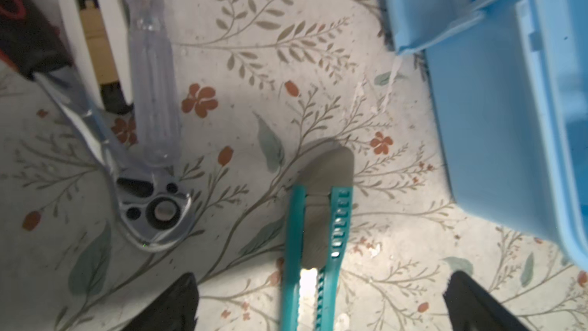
- sideways move to the teal knife at x=315, y=226 (inches; count right as positive): -0.1
- jaw tips to the teal knife at x=315, y=226 forward along the approach axis (inches): 1.5
